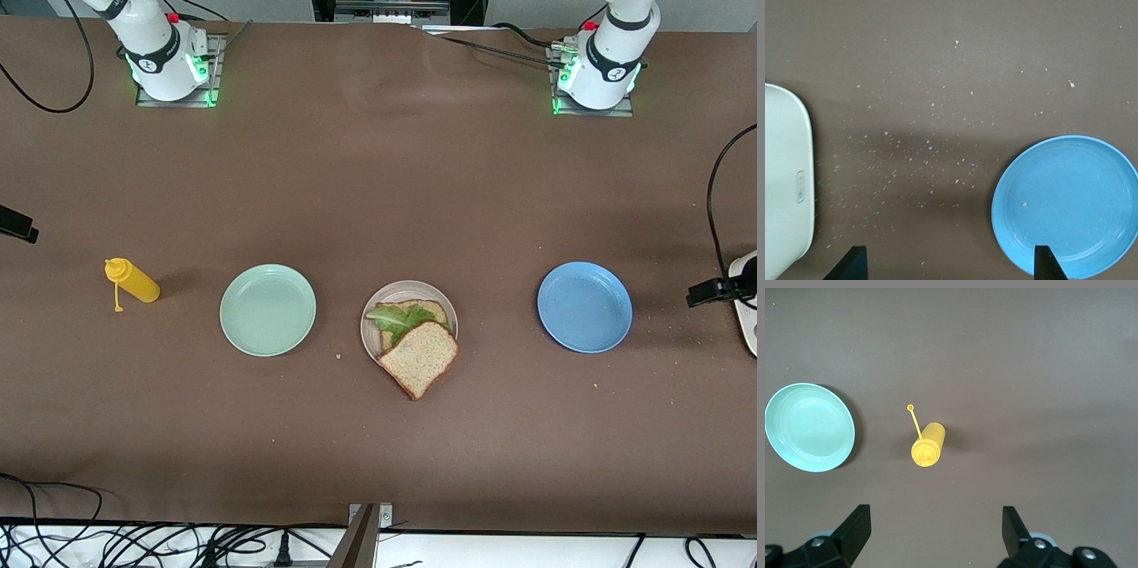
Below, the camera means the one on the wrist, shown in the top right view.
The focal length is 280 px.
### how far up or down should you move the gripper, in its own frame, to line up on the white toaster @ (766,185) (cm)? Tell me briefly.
Just 1.3 cm up.

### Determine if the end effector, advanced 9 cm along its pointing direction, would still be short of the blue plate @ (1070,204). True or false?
true

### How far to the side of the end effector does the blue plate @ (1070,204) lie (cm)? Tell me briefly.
From here, 14.5 cm to the right.

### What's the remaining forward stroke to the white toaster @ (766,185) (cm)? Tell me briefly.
Around 10.6 cm to go.

